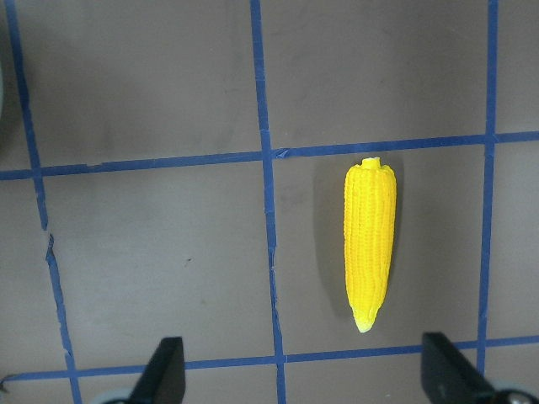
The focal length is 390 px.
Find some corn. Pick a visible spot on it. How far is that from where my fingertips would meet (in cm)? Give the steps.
Where the fingertips would meet: pixel (300, 343), depth ≈ 16.0 cm
Corn: pixel (371, 183), depth ≈ 37.7 cm
Forward = object depth - fingertip depth = 37.7 - 16.0 = 21.7 cm
Right of the fingertips ≈ 8.5 cm
Down from the fingertips ≈ -7.7 cm
Total distance = √(forward² + right² + down²) = √(21.7² + 8.5² + (-7.7)²) = 24.5 cm
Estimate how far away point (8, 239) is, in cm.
42.8
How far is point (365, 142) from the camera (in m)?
0.411
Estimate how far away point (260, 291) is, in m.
0.443
